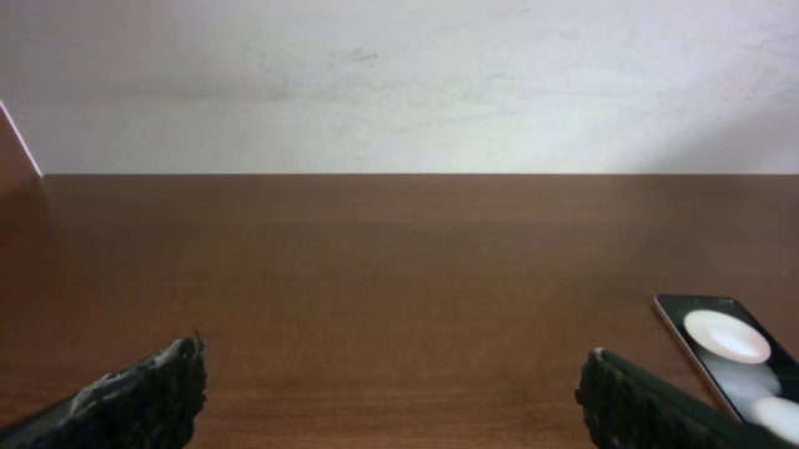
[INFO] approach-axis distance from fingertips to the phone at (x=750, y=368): 6.0 inches
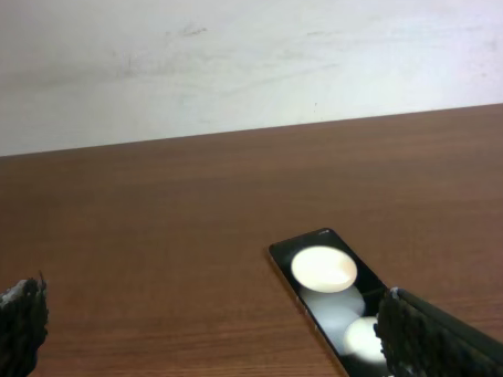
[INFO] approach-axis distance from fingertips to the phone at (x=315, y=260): 8.0 inches
